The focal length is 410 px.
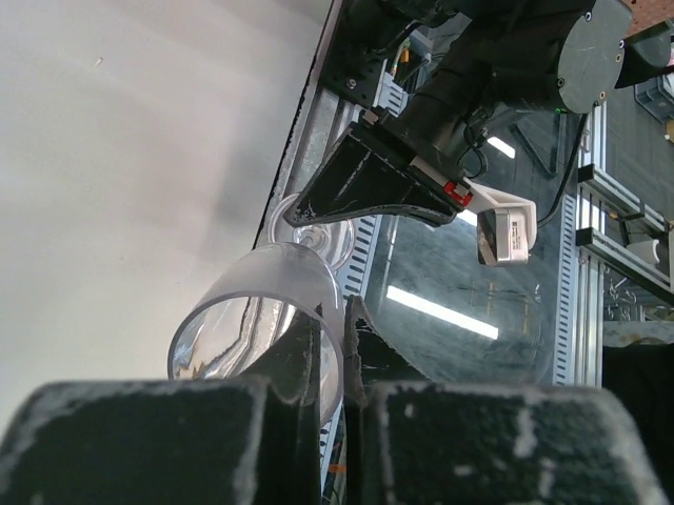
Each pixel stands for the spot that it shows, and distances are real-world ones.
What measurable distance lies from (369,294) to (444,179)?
194mm

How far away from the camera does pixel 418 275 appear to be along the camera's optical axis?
0.486 m

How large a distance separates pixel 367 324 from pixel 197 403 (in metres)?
0.080

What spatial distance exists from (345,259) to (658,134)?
12.389ft

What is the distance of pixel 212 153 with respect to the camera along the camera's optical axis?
15.22 inches

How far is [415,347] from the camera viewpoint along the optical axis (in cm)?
46.6

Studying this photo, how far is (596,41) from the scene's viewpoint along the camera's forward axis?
0.240 meters

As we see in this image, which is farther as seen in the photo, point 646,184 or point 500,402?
point 646,184

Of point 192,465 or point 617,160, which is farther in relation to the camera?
point 617,160

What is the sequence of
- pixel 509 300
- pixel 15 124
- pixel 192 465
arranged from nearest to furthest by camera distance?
pixel 192 465, pixel 15 124, pixel 509 300

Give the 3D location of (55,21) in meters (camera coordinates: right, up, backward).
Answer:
(-0.237, 0.193, -0.338)

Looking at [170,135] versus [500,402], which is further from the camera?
[170,135]

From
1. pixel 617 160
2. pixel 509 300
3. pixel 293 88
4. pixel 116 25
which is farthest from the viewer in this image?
pixel 617 160

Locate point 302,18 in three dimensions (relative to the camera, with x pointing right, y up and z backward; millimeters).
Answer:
(-43, 272, -470)

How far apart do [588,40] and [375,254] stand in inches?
10.88

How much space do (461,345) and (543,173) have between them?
0.342 meters

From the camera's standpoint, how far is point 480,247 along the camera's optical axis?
1.025 ft

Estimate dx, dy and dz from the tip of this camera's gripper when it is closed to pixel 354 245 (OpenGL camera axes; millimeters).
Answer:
(18, 27, -297)

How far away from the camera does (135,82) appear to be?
36.2 cm

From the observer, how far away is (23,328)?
292 mm

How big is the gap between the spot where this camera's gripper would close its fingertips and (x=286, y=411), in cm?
9.3

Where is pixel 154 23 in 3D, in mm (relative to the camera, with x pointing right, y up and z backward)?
(-174, 215, -380)

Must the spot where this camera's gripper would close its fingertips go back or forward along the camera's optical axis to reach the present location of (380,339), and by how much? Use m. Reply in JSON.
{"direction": "back", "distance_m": 0.049}

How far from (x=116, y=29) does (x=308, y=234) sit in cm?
25.2

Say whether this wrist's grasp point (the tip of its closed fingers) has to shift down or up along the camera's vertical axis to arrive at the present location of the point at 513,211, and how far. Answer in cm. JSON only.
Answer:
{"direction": "up", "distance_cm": 4.7}

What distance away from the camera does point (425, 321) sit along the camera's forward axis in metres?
0.480

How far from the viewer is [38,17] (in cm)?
33.2
